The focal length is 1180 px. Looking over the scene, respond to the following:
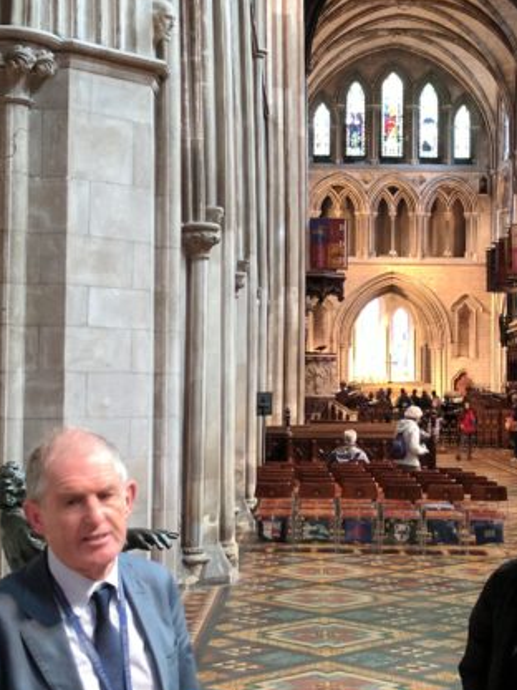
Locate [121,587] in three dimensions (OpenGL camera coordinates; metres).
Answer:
(-0.24, -0.42, -2.11)

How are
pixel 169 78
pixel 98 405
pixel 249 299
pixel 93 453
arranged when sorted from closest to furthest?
pixel 93 453
pixel 98 405
pixel 169 78
pixel 249 299

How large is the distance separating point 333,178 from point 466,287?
299 inches

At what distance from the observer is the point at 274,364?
26.5 meters

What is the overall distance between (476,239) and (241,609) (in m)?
44.3

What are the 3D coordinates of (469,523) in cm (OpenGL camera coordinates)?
(236, -198, -1306)

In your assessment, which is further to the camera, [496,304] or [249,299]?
[496,304]

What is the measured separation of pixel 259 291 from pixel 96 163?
13407mm

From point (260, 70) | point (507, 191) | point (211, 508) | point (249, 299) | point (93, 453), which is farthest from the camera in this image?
point (507, 191)

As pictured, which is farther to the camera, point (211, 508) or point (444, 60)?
point (444, 60)

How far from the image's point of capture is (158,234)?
320 inches

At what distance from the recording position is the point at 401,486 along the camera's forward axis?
1331 cm

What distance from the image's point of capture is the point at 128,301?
22.8ft

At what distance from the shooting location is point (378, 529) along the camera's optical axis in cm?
1310

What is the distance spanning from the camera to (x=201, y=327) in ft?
35.3

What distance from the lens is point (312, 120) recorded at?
170 ft

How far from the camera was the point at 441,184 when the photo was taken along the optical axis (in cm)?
5176

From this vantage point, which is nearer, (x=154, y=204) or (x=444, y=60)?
(x=154, y=204)

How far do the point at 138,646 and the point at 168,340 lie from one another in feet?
20.6

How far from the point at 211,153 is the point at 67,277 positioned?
5025 millimetres

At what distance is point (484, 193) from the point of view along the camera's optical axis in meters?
51.5

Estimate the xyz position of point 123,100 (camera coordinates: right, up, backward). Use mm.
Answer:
(-773, 1417, -6914)

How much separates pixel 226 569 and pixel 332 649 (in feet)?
10.1
